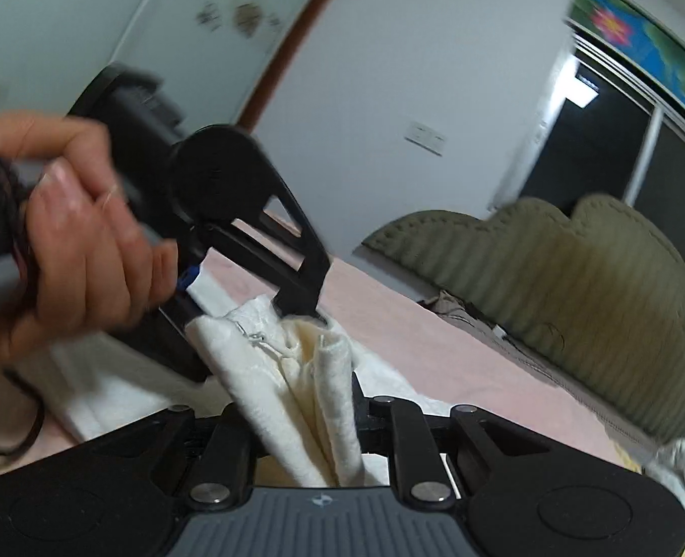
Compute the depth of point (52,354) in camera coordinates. 165 millimetres from the camera.
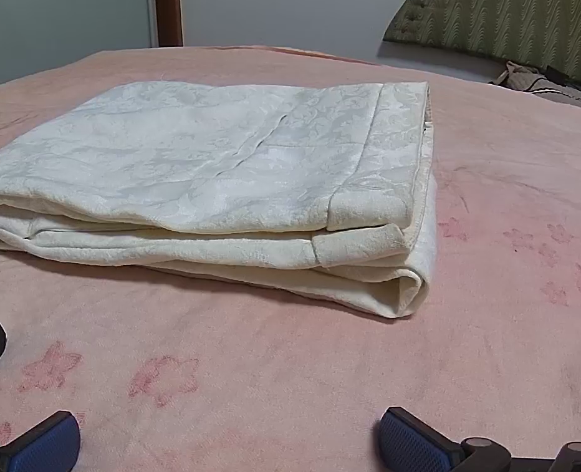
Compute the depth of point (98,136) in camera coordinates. 317 millimetres from the camera.
